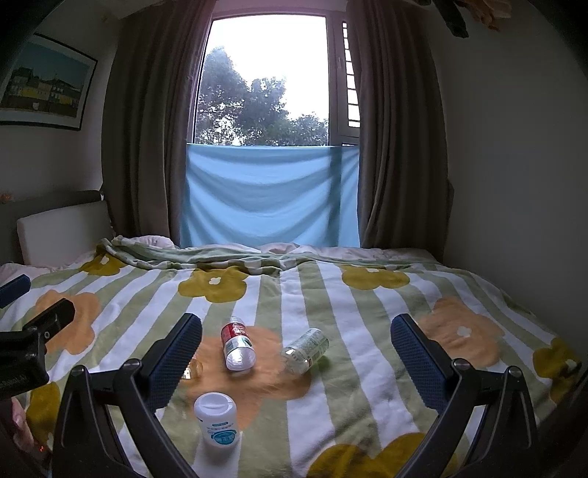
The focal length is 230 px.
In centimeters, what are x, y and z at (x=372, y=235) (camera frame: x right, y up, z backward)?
(43.1, 8.6, -119.1)

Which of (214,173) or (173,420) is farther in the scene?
(214,173)

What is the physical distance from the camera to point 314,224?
1.334 m

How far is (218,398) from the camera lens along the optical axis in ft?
0.839

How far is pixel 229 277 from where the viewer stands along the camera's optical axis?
0.765m

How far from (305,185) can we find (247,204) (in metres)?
0.358

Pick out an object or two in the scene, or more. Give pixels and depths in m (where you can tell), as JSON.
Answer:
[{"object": "white bottle", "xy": [217, 419], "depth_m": 0.222}, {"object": "clear green-labelled bottle", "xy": [307, 349]}, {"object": "red-labelled bottle", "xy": [237, 346], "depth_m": 0.390}, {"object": "cup", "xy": [195, 368], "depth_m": 0.359}, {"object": "blanket", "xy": [368, 368], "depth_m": 0.397}]

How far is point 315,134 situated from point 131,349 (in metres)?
1.356

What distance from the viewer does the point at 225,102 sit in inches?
44.30

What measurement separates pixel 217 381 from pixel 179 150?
112.7 cm

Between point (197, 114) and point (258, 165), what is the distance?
542 millimetres

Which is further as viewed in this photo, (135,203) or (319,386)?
(135,203)

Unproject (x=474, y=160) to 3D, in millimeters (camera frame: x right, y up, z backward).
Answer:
(927, 462, -808)

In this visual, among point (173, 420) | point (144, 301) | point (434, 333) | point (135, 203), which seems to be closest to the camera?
point (173, 420)

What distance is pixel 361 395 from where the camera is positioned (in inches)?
12.97

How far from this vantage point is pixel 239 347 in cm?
38.8

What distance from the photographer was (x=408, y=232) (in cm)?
119.2

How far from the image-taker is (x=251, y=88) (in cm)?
111.3
